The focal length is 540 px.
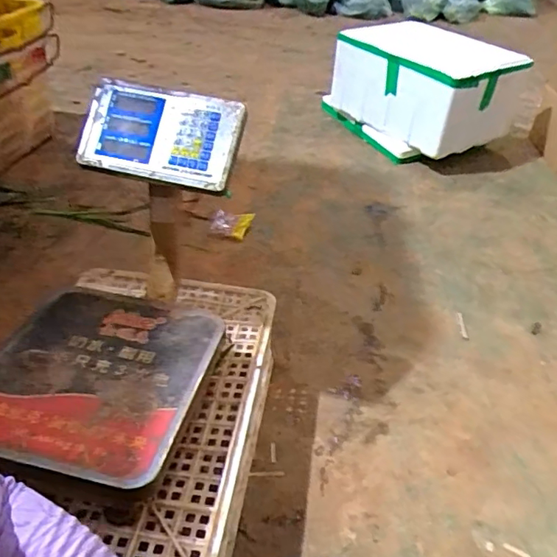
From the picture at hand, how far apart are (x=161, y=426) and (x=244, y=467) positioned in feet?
0.934

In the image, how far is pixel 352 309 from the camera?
125.9 cm

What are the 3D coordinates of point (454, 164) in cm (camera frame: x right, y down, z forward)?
(62.2, -40.3, 189.6)

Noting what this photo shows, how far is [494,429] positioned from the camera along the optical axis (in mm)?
1070

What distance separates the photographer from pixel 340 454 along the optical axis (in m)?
0.969

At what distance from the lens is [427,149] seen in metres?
1.873

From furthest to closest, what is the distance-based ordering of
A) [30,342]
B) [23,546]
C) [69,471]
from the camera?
1. [30,342]
2. [69,471]
3. [23,546]

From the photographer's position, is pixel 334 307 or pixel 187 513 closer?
pixel 187 513

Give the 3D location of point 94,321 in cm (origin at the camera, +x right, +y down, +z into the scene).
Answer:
(-28.3, 6.6, 82.4)

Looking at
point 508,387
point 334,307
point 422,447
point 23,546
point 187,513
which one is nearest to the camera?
point 23,546

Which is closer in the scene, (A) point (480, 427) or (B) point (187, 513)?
(B) point (187, 513)

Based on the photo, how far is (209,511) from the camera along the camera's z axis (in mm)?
697

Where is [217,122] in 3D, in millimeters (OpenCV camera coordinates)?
(-87, -224, 769)

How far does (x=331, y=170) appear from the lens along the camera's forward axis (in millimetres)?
1752

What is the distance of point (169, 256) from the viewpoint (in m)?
0.921

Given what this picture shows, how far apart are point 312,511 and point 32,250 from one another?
97.5cm

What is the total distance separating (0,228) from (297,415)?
93.3cm

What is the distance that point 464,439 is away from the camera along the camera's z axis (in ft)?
3.298

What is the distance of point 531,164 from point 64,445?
1.967 m

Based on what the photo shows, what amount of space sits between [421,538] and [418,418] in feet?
0.750

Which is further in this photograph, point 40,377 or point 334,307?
point 334,307

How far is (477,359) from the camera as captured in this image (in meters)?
1.189

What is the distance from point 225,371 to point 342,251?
664mm
